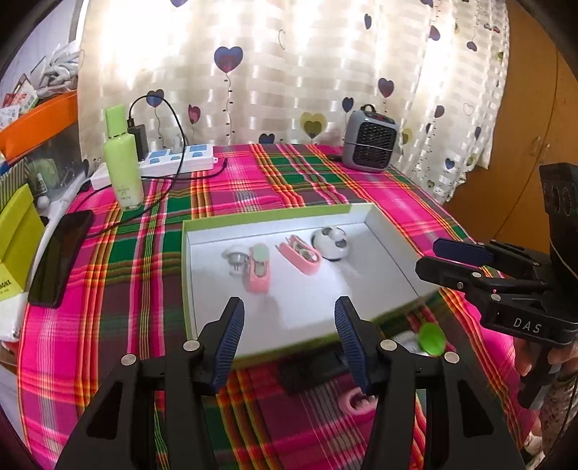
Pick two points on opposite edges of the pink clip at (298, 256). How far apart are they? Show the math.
True span ≈ 2.6 cm
Endpoints: (293, 264), (309, 245)
Span in pixels = sqrt((309 - 293)^2 + (264 - 245)^2) = 25 px
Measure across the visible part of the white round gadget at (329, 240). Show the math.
True span ≈ 4.0 cm
Endpoints: (326, 227), (334, 260)
Span in pixels = sqrt((334 - 326)^2 + (260 - 227)^2) = 34 px
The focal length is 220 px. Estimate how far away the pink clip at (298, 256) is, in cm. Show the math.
Depth = focal length * true span / span in pixels = 220 * 2.6 / 25 = 22.9 cm
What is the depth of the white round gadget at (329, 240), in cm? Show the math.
Depth = focal length * true span / span in pixels = 220 * 4.0 / 34 = 25.9 cm
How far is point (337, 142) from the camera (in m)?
0.572
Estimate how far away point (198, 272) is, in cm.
21.1
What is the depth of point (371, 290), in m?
0.225
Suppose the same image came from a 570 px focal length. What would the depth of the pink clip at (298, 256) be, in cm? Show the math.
Depth = focal length * true span / span in pixels = 570 * 2.6 / 25 = 59.3 cm
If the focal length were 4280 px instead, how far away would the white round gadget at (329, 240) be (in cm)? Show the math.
Depth = focal length * true span / span in pixels = 4280 * 4.0 / 34 = 503.5 cm
